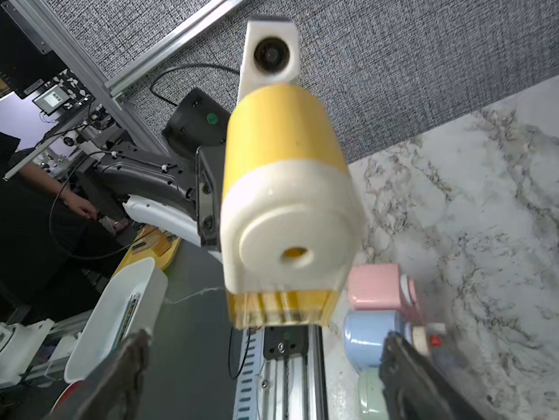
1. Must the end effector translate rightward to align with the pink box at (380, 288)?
yes
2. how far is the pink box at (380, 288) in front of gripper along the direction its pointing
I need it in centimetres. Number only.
20.3
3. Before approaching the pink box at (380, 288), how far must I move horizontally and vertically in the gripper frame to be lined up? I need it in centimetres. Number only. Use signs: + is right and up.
[13.6, -17.6]
